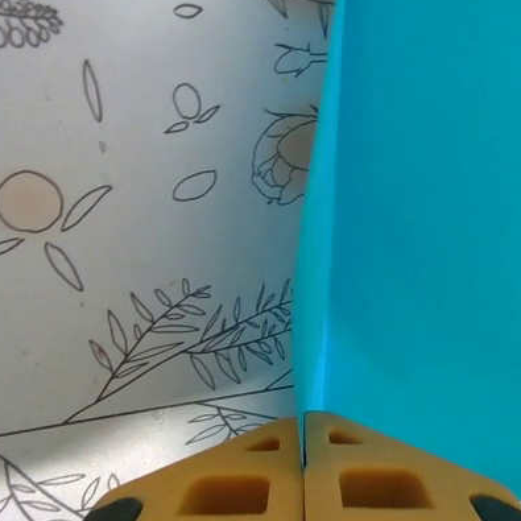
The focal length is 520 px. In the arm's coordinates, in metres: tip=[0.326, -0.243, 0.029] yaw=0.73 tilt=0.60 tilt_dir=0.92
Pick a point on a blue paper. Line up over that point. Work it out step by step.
Blue paper: at (471, 220)
Spot straight below the gripper: (251, 388)
Offset right in the image ~ 0.036 m
Offset up in the image ~ 0.036 m
Image right, in the arm's axes = (cos(yaw), sin(yaw)) = (cos(0.73), sin(0.73)) = (0.745, 0.667)
Image up, in the arm's axes = (-sin(yaw), cos(yaw)) = (-0.667, 0.745)
Move = offset right * image right + offset up * image up = 0.036 * (0.745, 0.667) + 0.036 * (-0.667, 0.745) = (0.003, 0.051) m
New position = tip + move = (0.326, -0.243) + (0.003, 0.051) = (0.329, -0.192) m
Length of the move = sqrt(0.003**2 + 0.051**2) = 0.051 m
Already lined up (within 0.02 m)? 0.051 >= 0.02, so no
